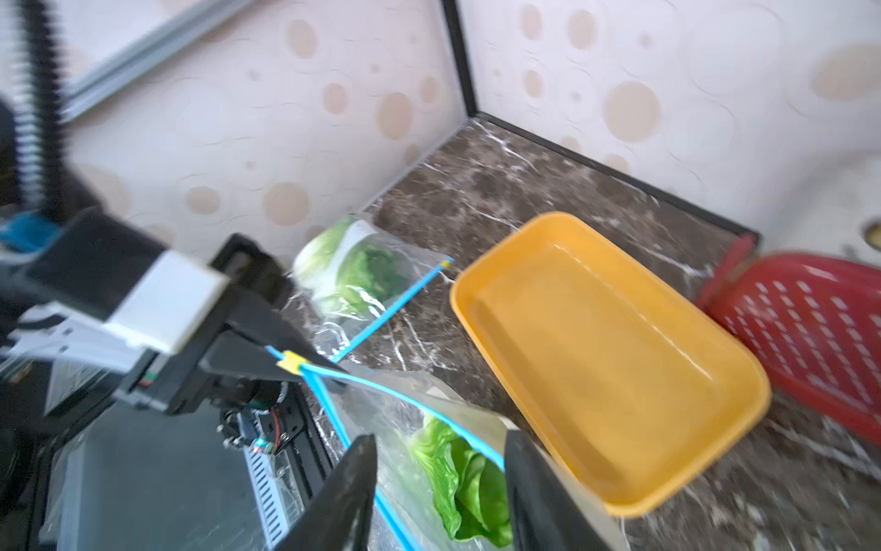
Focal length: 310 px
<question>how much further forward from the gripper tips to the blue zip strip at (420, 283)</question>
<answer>397 mm.</answer>
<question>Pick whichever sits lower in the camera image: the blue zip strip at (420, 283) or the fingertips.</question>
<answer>The fingertips.</answer>
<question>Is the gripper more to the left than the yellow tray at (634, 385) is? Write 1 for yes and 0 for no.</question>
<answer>1</answer>
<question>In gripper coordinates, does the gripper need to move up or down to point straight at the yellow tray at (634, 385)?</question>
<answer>Down.</answer>
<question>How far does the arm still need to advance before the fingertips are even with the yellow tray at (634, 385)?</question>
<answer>254 mm.</answer>
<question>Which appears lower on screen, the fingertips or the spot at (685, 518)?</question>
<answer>The spot at (685, 518).</answer>
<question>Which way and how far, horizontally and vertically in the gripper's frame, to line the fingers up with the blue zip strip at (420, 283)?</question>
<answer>Left 35 mm; down 160 mm.</answer>
